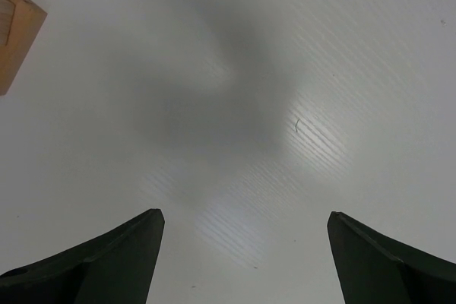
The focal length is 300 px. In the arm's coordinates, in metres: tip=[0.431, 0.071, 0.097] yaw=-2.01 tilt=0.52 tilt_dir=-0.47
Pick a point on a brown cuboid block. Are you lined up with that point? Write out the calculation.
Brown cuboid block: at (27, 19)
Going straight down, the gripper lands at: (241, 157)
Offset right in the image ≈ -0.148 m
Offset up in the image ≈ 0.104 m
Image right, in the arm's axes = (cos(yaw), sin(yaw)) = (cos(-2.01), sin(-2.01)) = (-0.425, -0.905)
Image up, in the arm's axes = (-sin(yaw), cos(yaw)) = (0.905, -0.425)
Move = offset right × image right + offset up × image up = -0.148 × (-0.425, -0.905) + 0.104 × (0.905, -0.425) = (0.157, 0.090) m
Goal = tip + move = (0.431, 0.071) + (0.157, 0.090) = (0.588, 0.161) m
Distance to move = √(0.157² + 0.090²) = 0.181 m
Lined up (within 0.02 m)? 0.181 ≥ 0.02, so no
